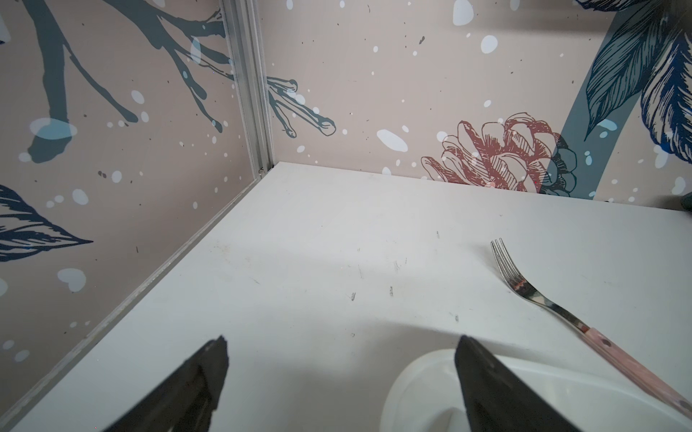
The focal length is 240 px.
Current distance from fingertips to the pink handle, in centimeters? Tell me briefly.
Something like 24.7 cm.

